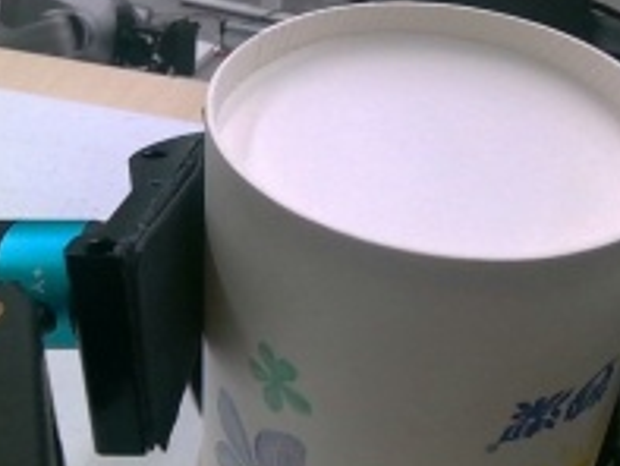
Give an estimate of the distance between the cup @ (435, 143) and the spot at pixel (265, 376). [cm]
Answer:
3.0 cm
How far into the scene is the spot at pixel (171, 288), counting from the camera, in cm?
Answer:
8.0 cm
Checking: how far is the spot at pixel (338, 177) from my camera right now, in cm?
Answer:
6.8 cm
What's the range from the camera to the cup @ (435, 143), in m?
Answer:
0.072 m
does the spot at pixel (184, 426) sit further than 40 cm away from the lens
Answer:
No
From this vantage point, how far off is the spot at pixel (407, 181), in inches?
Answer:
2.7 in
